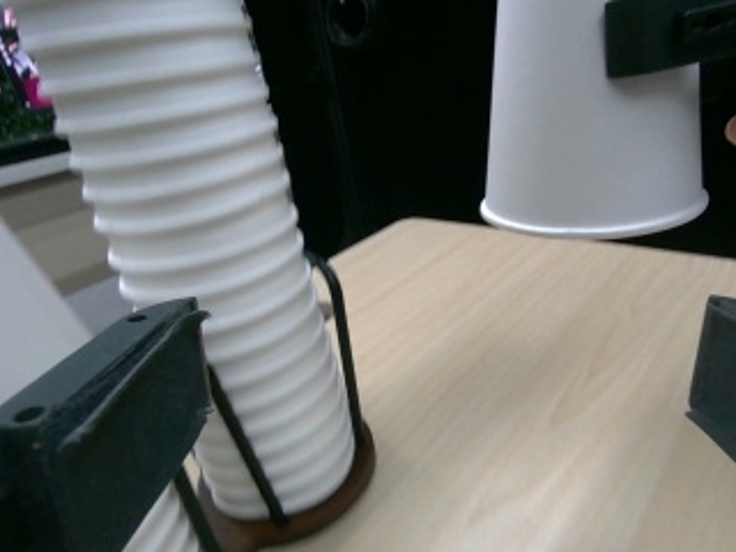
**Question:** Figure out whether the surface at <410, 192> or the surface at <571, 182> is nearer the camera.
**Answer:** surface at <571, 182>

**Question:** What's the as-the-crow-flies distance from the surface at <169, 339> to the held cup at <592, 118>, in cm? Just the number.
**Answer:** 15

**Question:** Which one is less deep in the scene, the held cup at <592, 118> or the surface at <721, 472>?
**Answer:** held cup at <592, 118>

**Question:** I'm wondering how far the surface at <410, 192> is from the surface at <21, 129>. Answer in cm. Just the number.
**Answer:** 141

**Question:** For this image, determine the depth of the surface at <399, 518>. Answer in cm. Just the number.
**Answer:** 26

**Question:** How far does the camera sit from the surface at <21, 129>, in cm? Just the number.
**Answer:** 185

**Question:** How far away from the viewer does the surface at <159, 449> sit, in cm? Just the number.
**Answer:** 8

